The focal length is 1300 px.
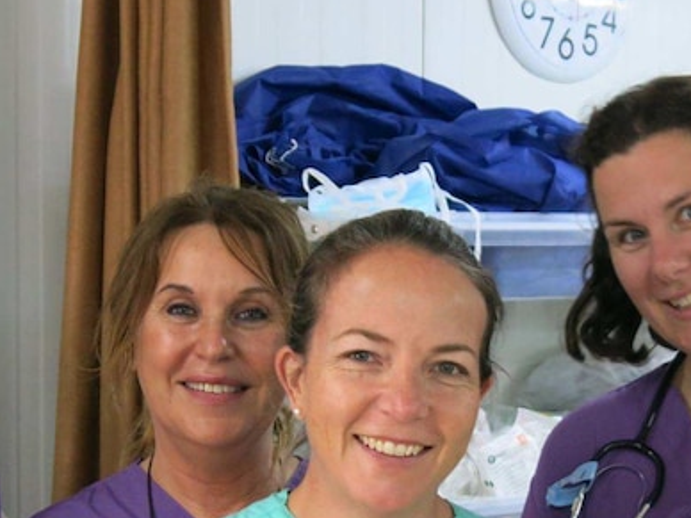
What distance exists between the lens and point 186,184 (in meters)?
2.31

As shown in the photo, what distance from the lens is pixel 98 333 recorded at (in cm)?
233

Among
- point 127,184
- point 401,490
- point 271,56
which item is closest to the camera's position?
point 401,490

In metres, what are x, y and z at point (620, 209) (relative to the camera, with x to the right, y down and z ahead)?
(0.32, -0.06, 1.54)

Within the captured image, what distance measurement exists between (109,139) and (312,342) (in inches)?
51.7

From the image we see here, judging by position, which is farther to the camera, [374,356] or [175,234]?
[175,234]

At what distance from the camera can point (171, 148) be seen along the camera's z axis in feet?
7.58

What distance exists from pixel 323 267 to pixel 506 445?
1432 millimetres

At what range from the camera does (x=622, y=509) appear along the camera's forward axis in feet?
5.10

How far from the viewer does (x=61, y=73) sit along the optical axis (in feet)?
8.68

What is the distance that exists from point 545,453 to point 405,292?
562mm

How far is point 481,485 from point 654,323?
3.33ft

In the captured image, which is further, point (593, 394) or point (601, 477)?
point (593, 394)

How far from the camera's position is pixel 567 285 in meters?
2.79

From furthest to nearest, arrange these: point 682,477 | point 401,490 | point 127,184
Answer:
point 127,184 → point 682,477 → point 401,490

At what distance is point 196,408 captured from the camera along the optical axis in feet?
4.99

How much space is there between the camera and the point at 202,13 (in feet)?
7.83

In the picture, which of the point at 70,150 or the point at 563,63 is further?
the point at 563,63

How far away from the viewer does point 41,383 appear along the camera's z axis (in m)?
2.69

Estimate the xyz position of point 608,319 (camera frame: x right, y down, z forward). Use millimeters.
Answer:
(345, 79, 1735)

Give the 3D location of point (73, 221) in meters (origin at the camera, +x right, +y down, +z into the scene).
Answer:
(-0.51, -0.07, 2.42)

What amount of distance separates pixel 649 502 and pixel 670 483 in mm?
50

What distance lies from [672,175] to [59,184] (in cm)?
149
